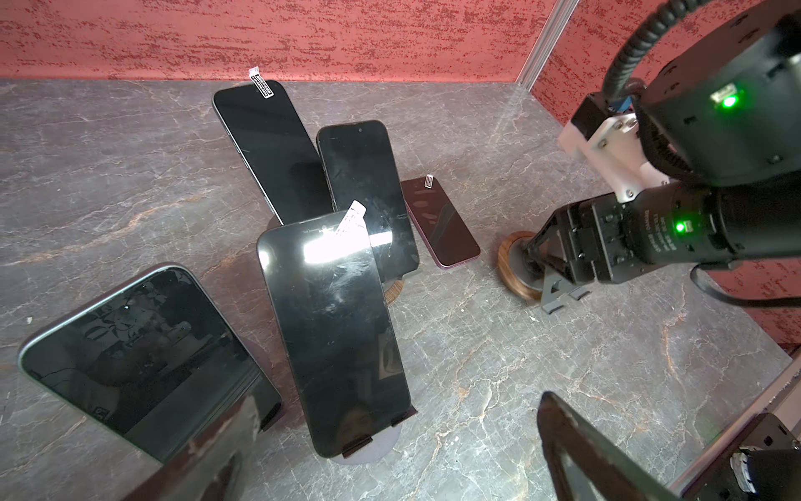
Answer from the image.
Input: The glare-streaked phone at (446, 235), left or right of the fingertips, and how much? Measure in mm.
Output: 72 millimetres to the right.
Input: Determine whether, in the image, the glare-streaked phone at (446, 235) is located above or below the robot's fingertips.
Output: Above.
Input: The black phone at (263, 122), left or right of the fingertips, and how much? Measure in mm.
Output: 126 millimetres to the left.
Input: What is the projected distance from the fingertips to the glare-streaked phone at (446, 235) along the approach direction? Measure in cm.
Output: 29.5 centimetres.
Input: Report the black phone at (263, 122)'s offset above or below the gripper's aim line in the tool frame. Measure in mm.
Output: 67 millimetres up.
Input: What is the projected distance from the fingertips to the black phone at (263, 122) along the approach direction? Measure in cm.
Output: 23.5 centimetres.
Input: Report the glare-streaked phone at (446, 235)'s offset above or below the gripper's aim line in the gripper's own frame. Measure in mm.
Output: 73 millimetres down.
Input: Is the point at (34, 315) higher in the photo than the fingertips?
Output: Yes.
